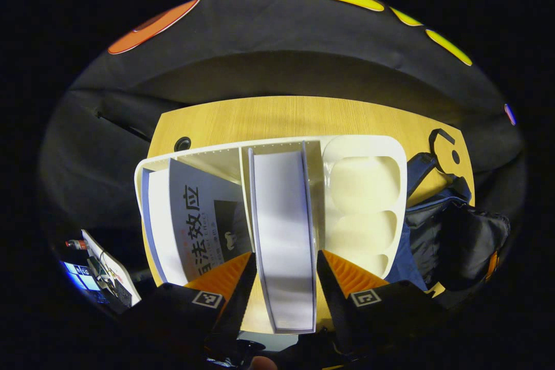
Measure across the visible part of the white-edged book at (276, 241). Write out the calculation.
Actual size ≈ 4.4 cm
Edge pixels: (254, 243), (313, 239)
Size in the image = sqrt((313 - 254)^2 + (243 - 239)^2) = 59 px
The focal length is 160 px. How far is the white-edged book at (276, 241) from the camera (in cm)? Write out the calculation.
Depth = focal length * actual size / size in the image = 160 * 4.4 / 59 = 11.9 cm
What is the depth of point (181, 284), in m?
0.084
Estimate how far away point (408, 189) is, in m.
0.283
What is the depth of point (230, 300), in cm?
6.6
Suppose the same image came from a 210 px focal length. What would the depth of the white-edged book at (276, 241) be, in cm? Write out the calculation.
Depth = focal length * actual size / size in the image = 210 * 4.4 / 59 = 15.7 cm
